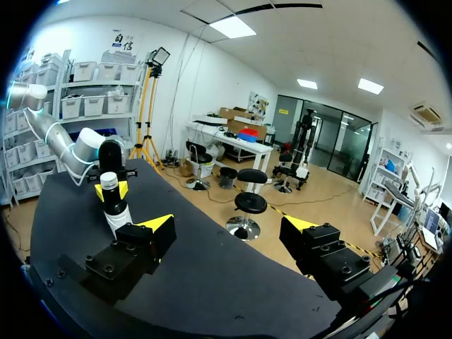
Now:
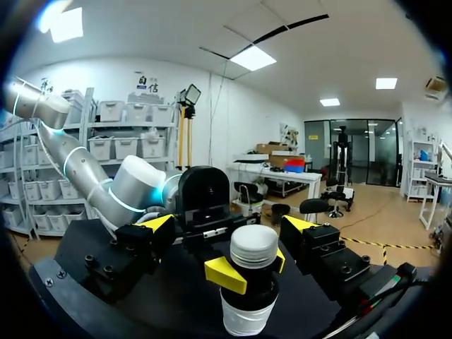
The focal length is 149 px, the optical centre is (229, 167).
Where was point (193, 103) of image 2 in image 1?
[161, 64]
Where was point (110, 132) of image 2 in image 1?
[81, 89]
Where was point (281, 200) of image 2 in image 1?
[235, 164]
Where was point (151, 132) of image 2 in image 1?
[116, 90]
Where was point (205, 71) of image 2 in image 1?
[183, 32]
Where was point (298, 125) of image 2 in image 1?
[270, 96]
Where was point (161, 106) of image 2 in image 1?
[130, 65]
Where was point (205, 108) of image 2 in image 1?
[175, 67]
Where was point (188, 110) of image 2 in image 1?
[155, 70]
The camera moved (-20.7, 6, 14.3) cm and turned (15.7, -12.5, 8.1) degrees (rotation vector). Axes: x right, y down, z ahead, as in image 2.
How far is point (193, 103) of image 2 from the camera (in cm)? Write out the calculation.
In image 1: (161, 64)
Lens distortion: too large to triangulate
Depth ~ 175.8 cm
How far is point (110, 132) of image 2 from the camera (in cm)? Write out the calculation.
In image 1: (81, 89)
Lens distortion: too large to triangulate
Depth ~ 146.7 cm
